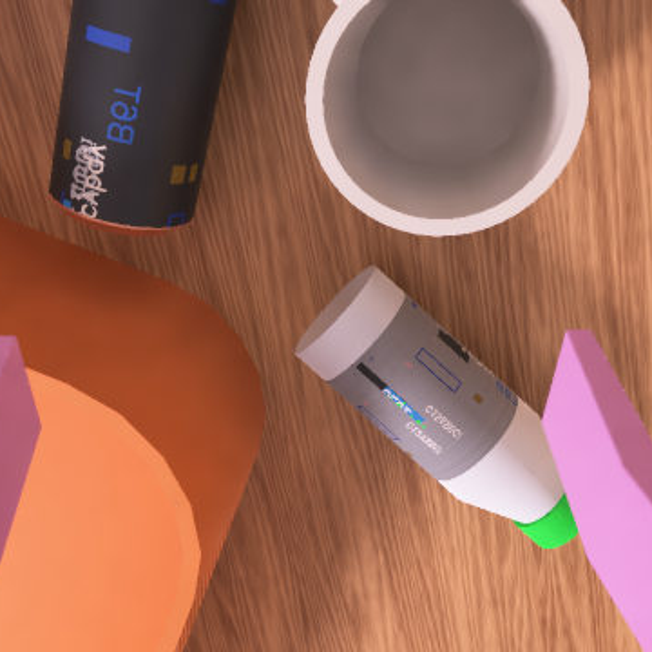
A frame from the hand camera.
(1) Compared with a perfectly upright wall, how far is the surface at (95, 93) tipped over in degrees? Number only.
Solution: 76
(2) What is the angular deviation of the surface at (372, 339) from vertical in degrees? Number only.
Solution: 67
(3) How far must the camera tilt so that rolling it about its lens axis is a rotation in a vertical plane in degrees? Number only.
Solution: 67
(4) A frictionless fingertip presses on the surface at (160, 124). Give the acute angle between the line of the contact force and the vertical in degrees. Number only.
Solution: 36
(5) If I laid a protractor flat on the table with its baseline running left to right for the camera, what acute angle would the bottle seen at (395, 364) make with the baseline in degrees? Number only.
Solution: 42
